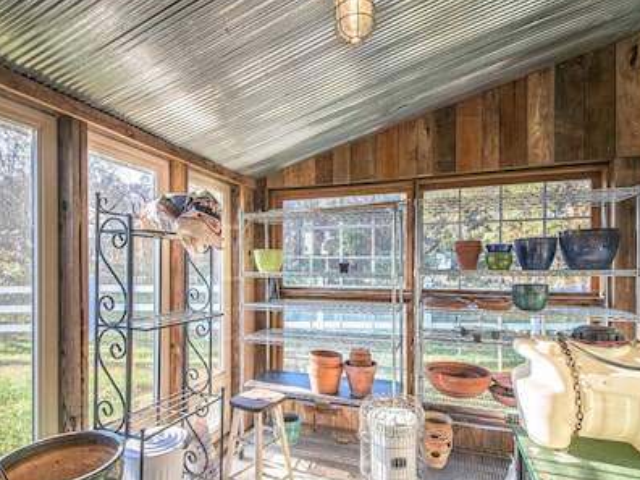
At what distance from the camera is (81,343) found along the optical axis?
1.66m

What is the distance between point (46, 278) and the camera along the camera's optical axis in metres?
1.61

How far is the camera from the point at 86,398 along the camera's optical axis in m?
1.67

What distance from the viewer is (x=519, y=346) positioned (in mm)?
1228

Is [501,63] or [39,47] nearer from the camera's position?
[39,47]

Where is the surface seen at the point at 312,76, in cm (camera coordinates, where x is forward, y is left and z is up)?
(188, 3, 78)

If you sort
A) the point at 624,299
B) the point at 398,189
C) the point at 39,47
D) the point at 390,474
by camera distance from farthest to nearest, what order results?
the point at 398,189
the point at 624,299
the point at 390,474
the point at 39,47

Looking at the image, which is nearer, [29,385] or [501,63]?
[29,385]

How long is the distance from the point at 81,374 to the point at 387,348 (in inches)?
66.9

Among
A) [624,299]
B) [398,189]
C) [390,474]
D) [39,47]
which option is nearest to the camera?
[39,47]

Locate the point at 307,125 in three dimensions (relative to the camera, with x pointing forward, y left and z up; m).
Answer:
(2.37, 0.07, 0.69)

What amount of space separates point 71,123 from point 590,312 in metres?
2.75

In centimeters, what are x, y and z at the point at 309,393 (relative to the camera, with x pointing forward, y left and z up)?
(229, 7, -99)

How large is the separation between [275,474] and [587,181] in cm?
275

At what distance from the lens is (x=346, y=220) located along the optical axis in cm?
286

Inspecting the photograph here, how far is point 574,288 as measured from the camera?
2.41 m

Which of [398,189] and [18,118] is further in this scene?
[398,189]

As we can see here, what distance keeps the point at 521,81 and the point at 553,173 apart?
63cm

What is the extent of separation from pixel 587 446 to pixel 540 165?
1.83 meters

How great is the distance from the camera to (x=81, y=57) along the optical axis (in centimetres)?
146

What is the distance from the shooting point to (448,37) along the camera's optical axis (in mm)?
1839

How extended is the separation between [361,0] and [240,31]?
0.58m

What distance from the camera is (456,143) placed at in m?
2.61
